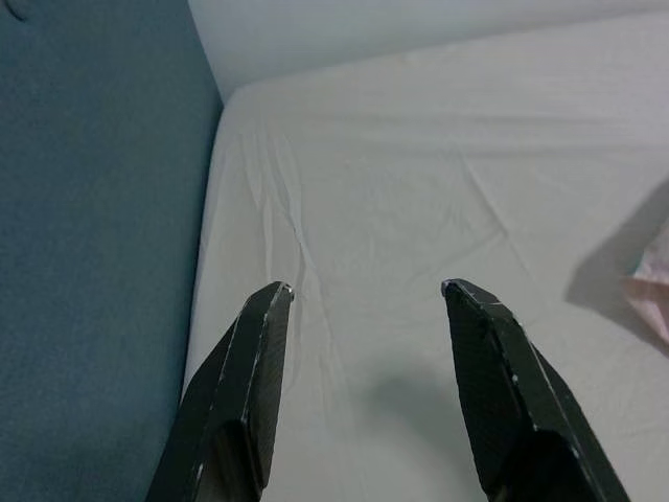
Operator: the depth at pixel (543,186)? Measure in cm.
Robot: 55.5 cm or so.
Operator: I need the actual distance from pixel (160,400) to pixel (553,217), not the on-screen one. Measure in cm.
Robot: Best guess: 49.5 cm.
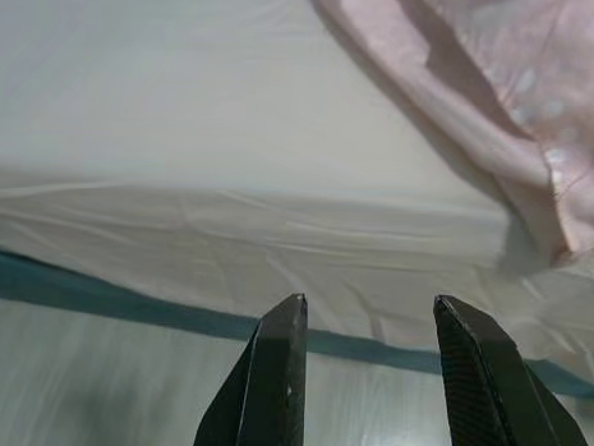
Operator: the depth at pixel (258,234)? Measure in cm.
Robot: 45.4 cm or so.
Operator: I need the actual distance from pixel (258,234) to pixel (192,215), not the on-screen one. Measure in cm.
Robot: Best guess: 6.0 cm.
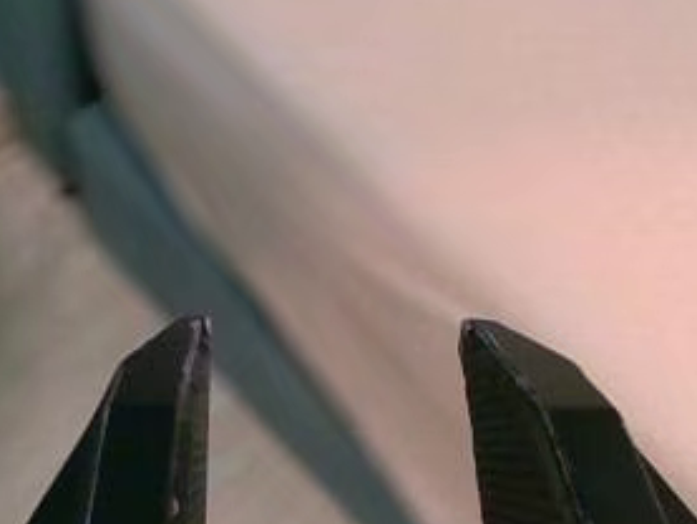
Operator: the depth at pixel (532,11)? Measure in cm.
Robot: 46.7 cm or so.
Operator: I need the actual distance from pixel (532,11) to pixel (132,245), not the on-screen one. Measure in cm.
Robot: Best guess: 40.4 cm.
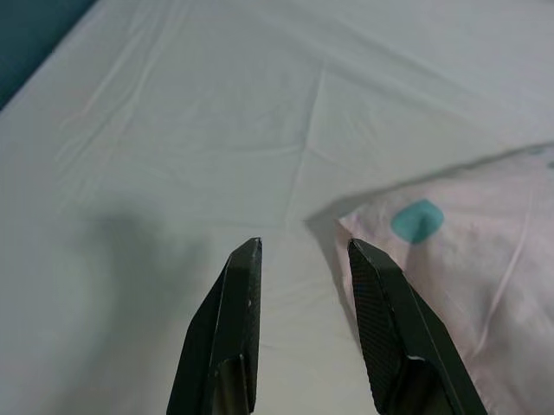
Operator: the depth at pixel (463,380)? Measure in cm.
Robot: 6.4 cm or so.
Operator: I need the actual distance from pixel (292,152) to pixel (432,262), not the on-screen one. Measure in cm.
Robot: Best guess: 22.0 cm.
